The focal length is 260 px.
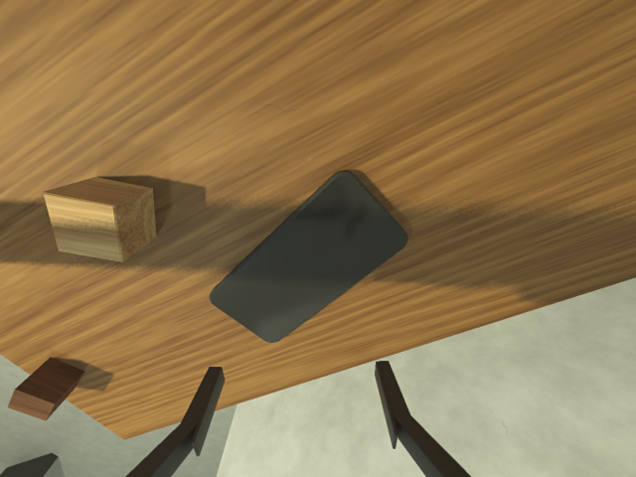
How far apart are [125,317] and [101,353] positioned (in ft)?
0.20

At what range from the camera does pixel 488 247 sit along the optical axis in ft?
0.64

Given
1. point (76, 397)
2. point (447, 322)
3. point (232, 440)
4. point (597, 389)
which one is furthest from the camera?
point (232, 440)

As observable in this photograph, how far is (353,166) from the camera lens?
17.1 centimetres

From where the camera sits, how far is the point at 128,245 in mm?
164

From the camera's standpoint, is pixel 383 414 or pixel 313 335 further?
pixel 383 414

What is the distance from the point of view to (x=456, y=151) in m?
0.17

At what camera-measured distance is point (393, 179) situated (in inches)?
6.85

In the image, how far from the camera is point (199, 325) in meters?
0.23

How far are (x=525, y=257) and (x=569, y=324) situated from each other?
11.24 inches

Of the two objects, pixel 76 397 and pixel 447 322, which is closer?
pixel 447 322

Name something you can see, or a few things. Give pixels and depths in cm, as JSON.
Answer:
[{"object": "cube", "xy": [101, 218], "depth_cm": 14.8}, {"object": "phone", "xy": [310, 258], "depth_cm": 19.2}]

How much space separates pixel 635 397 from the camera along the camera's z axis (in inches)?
11.10

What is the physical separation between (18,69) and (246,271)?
0.582 ft

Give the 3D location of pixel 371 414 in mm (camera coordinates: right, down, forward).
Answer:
(80, 267, 391)

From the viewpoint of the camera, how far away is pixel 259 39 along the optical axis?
0.14 m

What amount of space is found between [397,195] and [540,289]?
149 mm

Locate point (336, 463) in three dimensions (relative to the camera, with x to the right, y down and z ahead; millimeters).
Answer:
(25, 312, 359)
